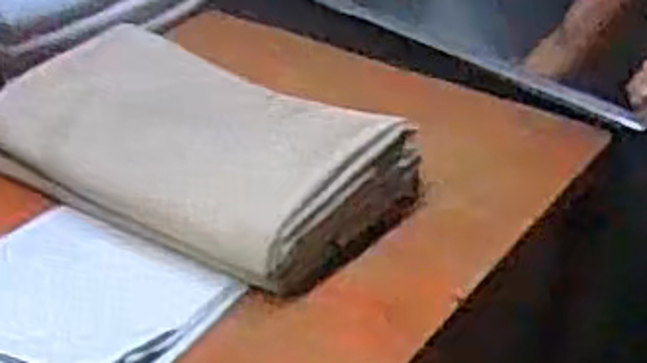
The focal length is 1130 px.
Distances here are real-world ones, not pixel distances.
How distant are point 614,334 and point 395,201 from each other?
815mm

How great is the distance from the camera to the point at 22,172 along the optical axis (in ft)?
3.79

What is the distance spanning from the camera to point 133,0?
1.50 metres

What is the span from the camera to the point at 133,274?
1024 mm

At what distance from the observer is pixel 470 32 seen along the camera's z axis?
272.9 centimetres

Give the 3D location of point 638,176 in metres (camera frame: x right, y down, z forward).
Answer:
(0.503, -0.008, 1.809)

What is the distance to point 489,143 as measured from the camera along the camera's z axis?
4.316 ft

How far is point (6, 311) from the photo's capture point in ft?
3.19

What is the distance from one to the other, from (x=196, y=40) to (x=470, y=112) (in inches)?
14.65

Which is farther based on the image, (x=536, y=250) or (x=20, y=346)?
(x=536, y=250)

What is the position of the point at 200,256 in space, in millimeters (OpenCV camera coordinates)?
(-114, 69, 1045)

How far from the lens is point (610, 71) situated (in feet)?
6.09

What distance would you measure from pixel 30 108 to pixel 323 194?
1.281 feet

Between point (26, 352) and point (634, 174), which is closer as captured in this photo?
point (26, 352)

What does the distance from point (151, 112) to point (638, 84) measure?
0.61m

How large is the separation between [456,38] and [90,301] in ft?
6.19

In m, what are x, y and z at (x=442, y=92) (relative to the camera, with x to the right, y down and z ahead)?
(0.148, -0.110, 1.411)

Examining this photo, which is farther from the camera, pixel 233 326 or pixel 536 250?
pixel 536 250

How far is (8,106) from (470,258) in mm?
529

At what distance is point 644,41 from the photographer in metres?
1.84

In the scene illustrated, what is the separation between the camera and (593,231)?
180.3 cm
